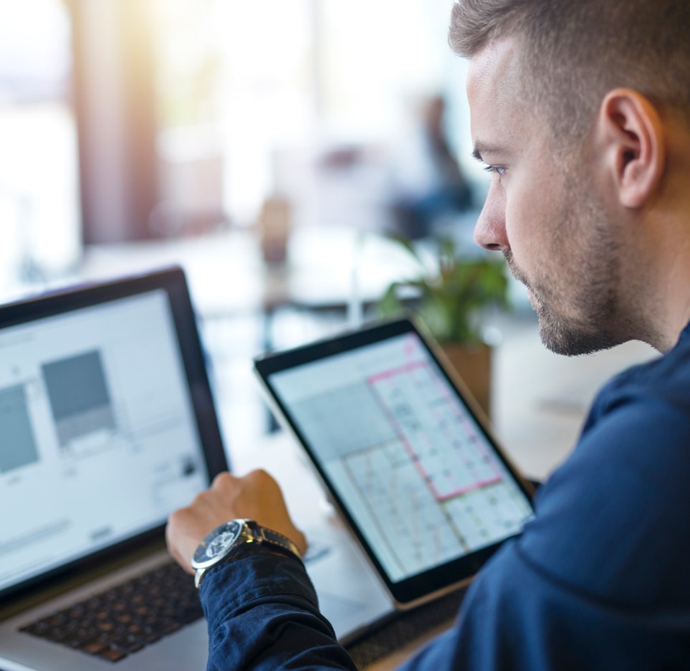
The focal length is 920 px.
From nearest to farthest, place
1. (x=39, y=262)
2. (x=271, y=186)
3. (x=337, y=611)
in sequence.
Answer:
(x=337, y=611)
(x=39, y=262)
(x=271, y=186)

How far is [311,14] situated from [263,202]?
4996 mm

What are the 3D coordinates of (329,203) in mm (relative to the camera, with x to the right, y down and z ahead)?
(-118, -1027, 7180)

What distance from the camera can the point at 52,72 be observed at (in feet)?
17.0

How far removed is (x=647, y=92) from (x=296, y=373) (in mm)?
558

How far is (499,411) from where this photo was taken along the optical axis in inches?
62.9

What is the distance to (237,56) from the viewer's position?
22.8 feet

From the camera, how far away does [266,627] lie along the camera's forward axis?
2.24 ft

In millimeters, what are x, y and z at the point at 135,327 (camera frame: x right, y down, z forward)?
(-233, -9, 1022)

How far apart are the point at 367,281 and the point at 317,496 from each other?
1459mm

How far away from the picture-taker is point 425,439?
1086 mm

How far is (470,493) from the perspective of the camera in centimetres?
105

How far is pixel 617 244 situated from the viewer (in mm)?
638

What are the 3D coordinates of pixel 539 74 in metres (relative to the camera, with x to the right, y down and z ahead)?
(0.14, -0.19, 0.66)

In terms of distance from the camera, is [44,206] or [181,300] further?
[44,206]

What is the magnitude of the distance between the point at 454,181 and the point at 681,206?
5.66 m

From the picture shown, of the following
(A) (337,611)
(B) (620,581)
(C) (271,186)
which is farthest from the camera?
(C) (271,186)

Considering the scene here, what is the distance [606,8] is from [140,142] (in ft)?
17.4

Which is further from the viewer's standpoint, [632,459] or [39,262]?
[39,262]

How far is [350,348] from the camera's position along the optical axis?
3.63 feet

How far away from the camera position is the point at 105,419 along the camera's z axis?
981 millimetres

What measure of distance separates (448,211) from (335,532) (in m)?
5.20

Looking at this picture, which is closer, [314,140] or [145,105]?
[145,105]
